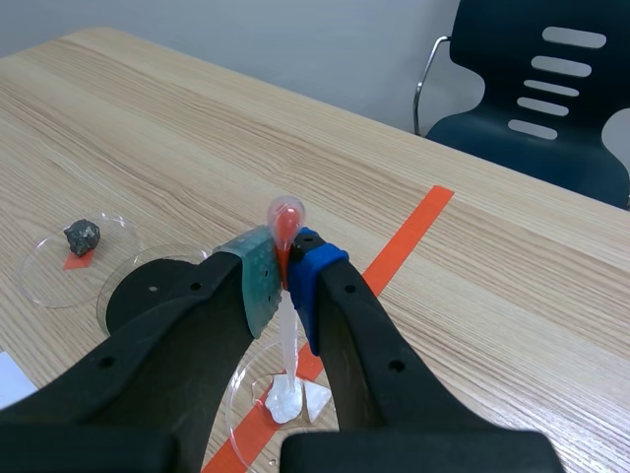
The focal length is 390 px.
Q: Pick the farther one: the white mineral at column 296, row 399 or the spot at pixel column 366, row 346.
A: white mineral at column 296, row 399
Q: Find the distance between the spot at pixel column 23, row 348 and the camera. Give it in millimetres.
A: 262
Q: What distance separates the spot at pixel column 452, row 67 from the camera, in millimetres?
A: 919
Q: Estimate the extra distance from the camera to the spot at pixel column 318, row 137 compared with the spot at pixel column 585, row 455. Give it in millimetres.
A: 202
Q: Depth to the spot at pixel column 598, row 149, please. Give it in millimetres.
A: 831
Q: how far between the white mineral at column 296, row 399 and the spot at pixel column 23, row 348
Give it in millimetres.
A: 196
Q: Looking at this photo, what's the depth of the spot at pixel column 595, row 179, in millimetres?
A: 787
